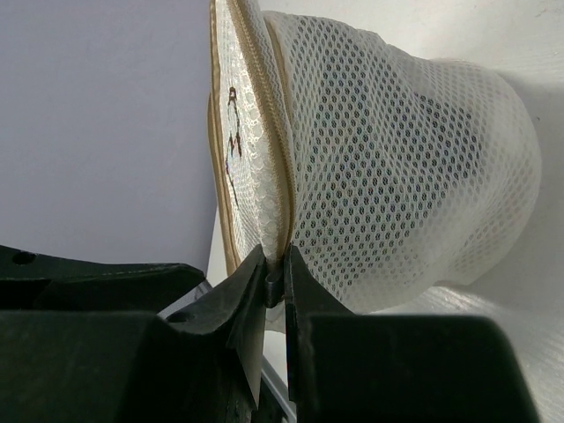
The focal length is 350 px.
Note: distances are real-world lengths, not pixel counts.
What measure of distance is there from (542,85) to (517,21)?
50 millimetres

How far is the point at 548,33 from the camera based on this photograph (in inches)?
8.01

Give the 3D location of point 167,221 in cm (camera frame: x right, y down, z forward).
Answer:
(-24.3, 2.4, 69.4)

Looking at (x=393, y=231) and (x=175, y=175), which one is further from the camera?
(x=175, y=175)

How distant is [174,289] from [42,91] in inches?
22.49

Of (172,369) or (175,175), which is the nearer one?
(172,369)

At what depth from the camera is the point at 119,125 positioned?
0.618m

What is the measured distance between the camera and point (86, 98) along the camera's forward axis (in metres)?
0.586

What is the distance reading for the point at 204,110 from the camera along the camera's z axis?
2.244 ft

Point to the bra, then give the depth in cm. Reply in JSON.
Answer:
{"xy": [414, 132], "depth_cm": 15.6}

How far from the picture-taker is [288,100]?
0.132 metres

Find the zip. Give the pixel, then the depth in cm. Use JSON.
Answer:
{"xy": [286, 175], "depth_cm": 11.9}

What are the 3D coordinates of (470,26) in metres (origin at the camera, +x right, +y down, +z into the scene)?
(0.131, -0.132, 0.248)

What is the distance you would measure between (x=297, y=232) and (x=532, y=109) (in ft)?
0.564

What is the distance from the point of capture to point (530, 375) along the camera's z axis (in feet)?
0.633

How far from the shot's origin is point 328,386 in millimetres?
30

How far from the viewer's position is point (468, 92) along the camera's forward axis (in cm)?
17.1

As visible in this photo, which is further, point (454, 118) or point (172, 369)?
point (454, 118)

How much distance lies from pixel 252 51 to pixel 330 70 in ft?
0.125
